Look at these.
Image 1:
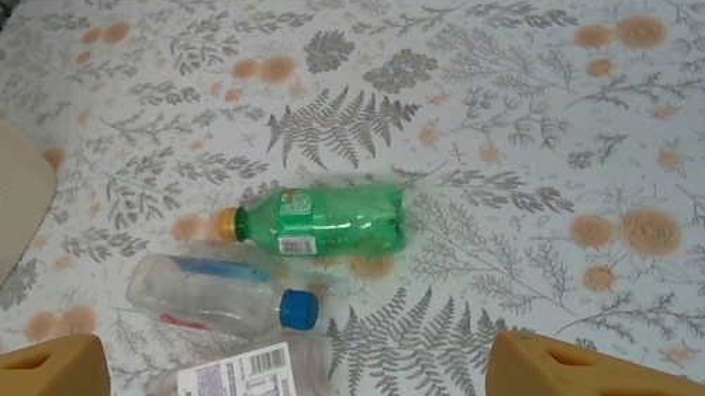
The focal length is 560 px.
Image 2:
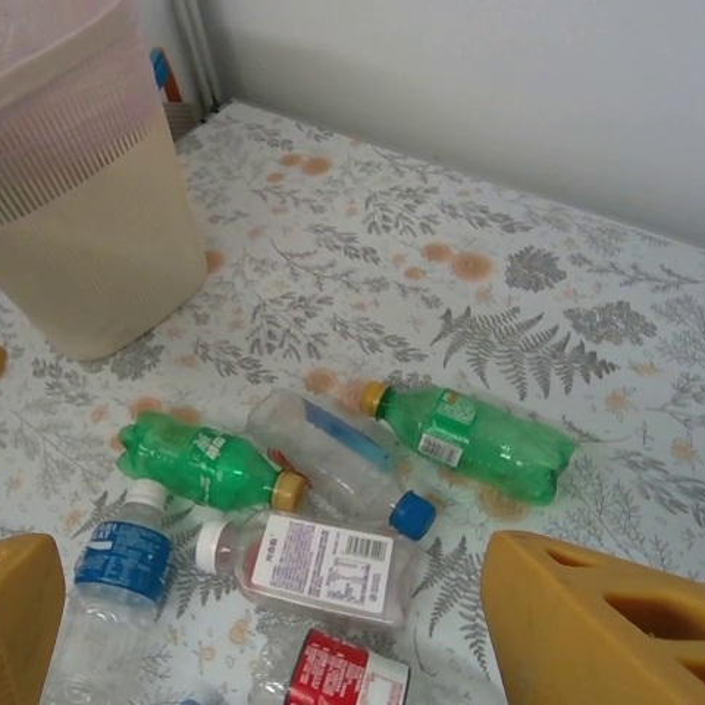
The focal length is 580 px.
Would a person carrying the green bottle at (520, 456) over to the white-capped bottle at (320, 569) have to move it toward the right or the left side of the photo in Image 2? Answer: left
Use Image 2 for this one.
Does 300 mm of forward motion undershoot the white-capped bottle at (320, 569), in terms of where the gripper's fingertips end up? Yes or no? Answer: no
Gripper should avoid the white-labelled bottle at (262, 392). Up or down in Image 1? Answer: up
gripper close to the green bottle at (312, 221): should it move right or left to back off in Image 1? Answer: left
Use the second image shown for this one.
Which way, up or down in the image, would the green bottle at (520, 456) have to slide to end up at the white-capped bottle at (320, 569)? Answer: down
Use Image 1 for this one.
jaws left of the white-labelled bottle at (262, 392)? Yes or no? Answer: no
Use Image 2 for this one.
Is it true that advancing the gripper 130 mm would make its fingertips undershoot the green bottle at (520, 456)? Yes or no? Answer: yes
